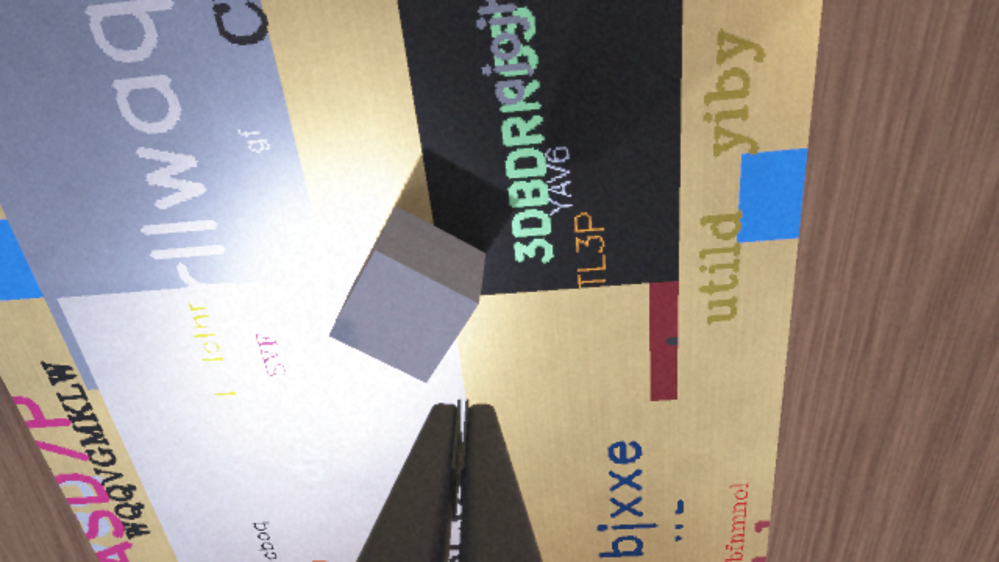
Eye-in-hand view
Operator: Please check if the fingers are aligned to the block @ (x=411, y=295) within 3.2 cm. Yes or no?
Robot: yes
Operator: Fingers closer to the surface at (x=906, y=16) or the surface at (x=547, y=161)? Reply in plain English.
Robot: The surface at (x=547, y=161) is nearest.
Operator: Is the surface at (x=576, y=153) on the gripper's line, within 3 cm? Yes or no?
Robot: no
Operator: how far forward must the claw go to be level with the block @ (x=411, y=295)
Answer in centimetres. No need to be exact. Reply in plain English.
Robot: 4 cm along the approach axis.
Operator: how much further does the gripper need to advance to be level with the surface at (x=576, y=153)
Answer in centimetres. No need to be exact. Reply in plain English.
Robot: Approximately 8 cm.
